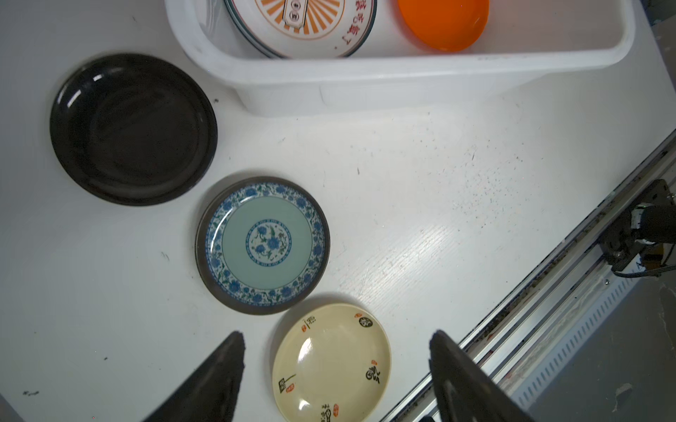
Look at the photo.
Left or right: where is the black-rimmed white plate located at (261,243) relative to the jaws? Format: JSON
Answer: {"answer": "left"}
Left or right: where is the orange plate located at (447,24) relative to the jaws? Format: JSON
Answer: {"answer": "right"}
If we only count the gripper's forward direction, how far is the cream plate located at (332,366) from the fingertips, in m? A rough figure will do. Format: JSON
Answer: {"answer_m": 0.13}
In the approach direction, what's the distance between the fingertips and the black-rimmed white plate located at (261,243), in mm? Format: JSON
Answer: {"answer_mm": 179}
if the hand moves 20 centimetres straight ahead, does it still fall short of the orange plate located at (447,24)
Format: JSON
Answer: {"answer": true}
